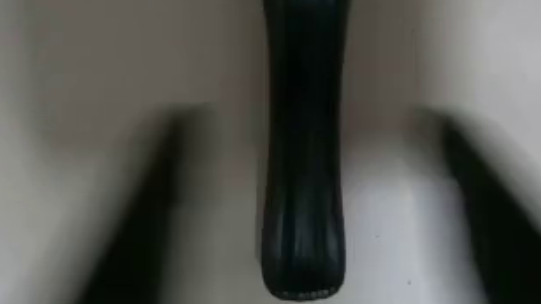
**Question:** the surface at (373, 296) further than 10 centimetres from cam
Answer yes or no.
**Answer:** Yes

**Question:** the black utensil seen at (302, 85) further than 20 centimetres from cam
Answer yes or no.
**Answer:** No

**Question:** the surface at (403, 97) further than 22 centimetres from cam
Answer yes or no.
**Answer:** No

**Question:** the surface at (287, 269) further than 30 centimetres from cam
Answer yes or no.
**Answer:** No

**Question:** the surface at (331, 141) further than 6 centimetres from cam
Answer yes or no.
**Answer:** Yes

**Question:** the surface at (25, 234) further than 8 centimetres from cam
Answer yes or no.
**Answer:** Yes

